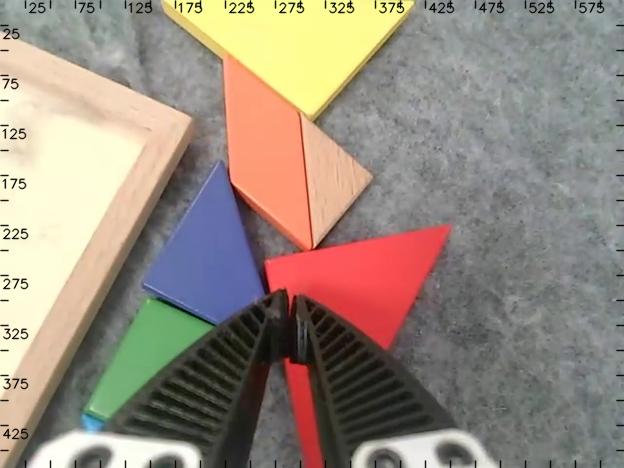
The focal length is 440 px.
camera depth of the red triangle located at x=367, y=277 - 149 millimetres.
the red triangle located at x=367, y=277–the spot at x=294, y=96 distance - 69 millimetres.
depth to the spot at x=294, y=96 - 158 millimetres.
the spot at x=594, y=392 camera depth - 158 millimetres.
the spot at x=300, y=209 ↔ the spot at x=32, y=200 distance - 85 millimetres.
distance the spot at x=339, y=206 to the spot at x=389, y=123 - 43 millimetres.
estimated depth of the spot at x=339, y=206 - 154 millimetres.
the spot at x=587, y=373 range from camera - 159 millimetres.
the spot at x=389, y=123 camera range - 172 millimetres.
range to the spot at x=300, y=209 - 151 millimetres.
